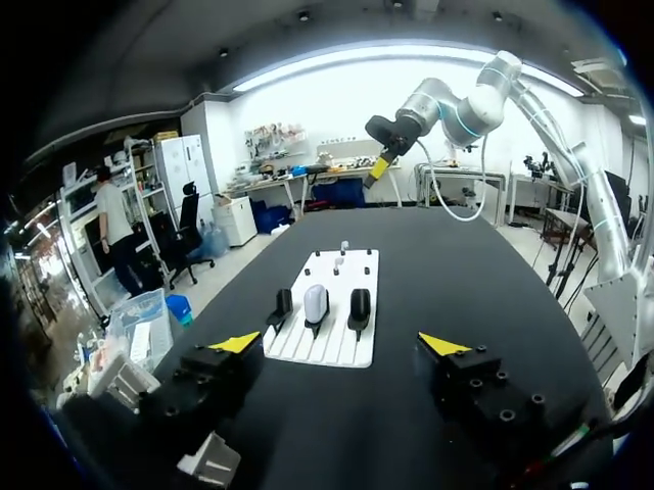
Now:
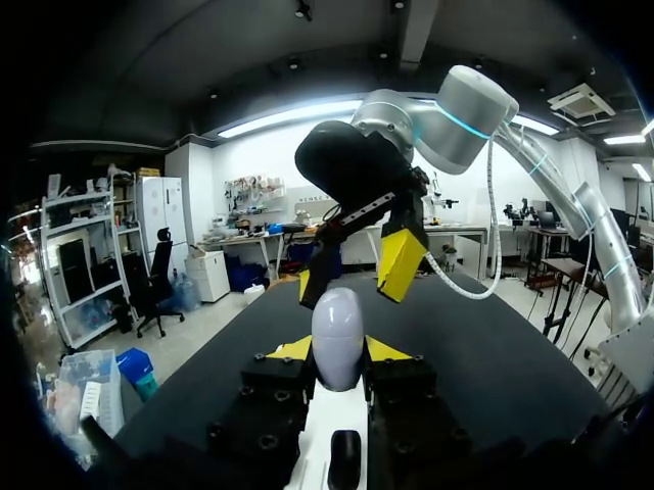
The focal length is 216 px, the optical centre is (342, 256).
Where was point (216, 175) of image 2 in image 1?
[235, 126]
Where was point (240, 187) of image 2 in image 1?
[261, 134]
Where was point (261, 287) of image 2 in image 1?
[287, 226]
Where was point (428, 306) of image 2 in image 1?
[432, 228]
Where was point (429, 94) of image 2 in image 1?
[446, 43]
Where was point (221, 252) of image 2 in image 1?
[246, 198]
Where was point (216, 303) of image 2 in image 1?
[244, 246]
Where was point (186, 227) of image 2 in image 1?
[209, 179]
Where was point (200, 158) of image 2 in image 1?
[217, 113]
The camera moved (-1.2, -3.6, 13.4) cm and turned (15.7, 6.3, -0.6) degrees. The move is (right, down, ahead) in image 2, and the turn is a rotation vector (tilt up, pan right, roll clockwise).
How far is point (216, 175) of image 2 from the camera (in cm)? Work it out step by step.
In image 1: (235, 126)
Lens distortion: too large to triangulate
Estimated depth ≈ 329.0 cm
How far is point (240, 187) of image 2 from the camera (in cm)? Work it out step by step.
In image 1: (261, 134)
Lens distortion: too large to triangulate
Estimated depth ≈ 324.6 cm
